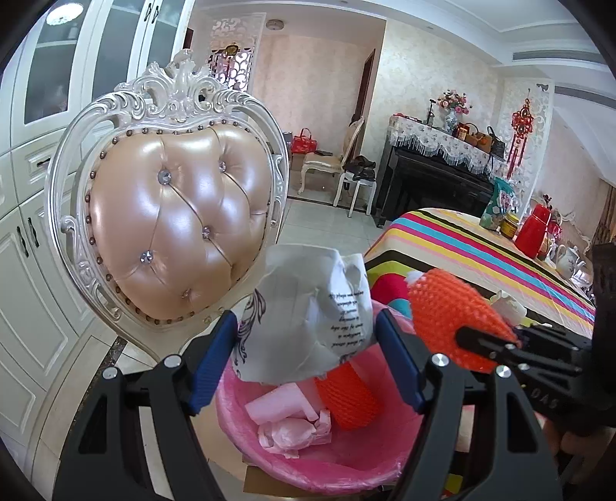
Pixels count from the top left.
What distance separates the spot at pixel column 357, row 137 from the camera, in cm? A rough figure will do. 261 centimetres
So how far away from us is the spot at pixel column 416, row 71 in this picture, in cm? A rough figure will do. 194 centimetres
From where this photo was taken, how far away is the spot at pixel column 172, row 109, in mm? 314 millimetres
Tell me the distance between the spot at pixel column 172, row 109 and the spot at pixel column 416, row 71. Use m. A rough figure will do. 2.91 metres
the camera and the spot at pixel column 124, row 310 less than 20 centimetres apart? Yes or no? no
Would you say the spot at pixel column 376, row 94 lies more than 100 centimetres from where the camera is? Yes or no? yes
